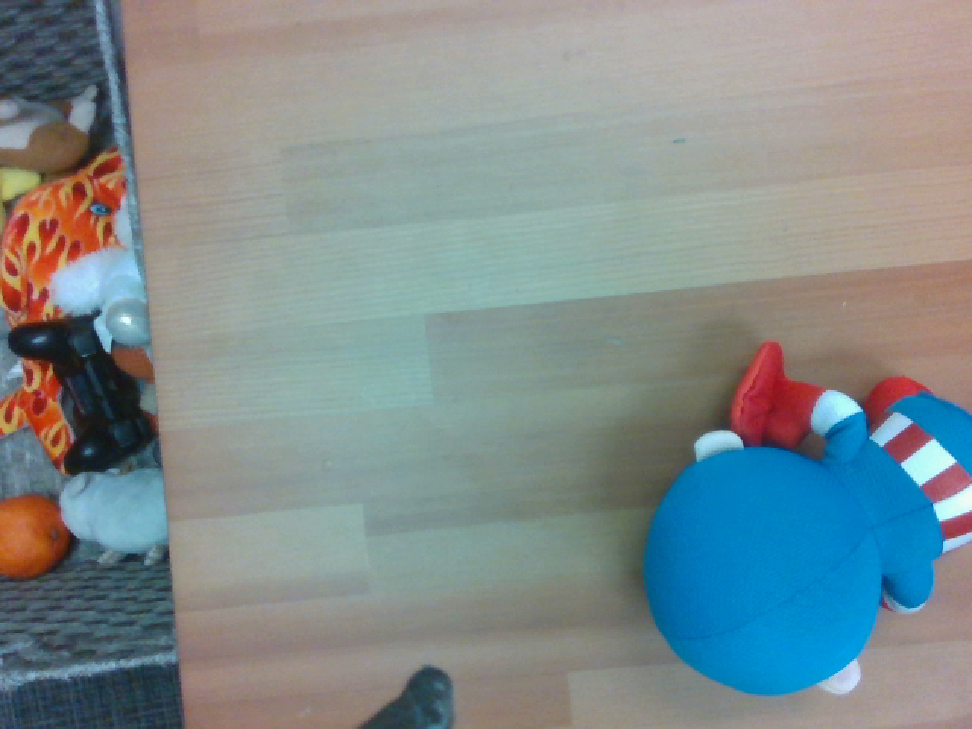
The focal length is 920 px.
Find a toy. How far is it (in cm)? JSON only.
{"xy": [778, 550], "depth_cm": 34.1}
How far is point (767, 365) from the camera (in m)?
0.40
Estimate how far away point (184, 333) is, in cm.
45.7
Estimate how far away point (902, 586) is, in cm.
37.2
